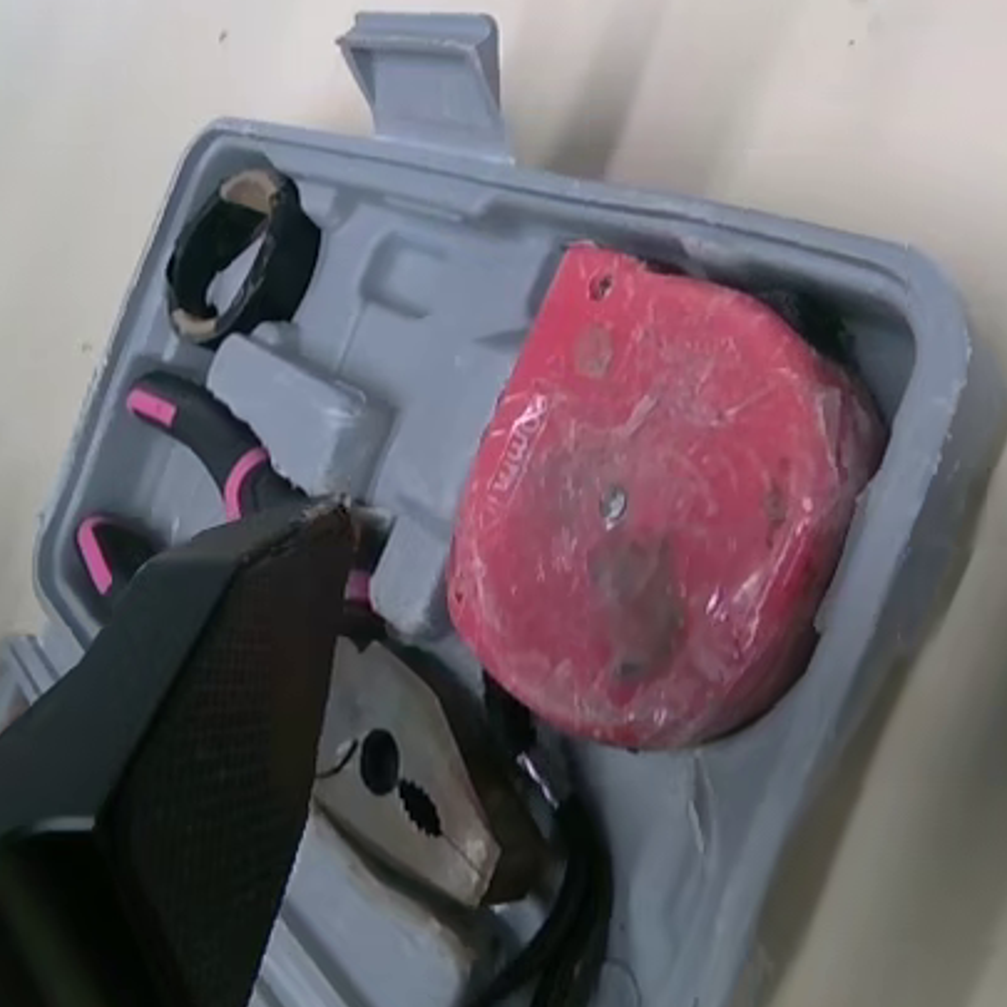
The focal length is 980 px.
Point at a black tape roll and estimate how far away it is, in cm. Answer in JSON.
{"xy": [254, 205], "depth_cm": 21.9}
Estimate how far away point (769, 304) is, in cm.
12.4
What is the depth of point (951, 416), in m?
0.100
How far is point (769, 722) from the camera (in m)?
0.107
